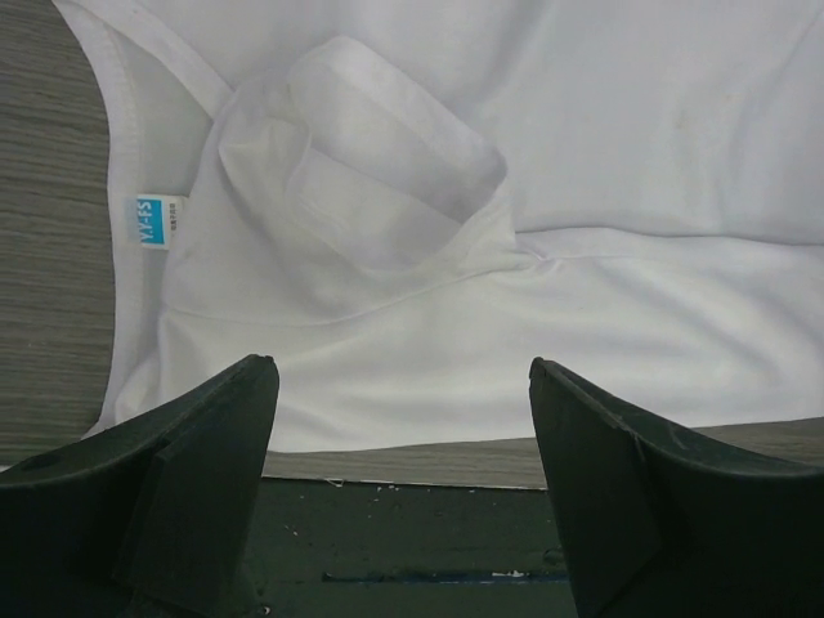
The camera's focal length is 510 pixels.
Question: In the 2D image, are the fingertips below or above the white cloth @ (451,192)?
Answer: Below

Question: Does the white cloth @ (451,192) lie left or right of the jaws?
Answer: Right

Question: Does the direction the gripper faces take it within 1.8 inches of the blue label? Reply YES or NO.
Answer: NO

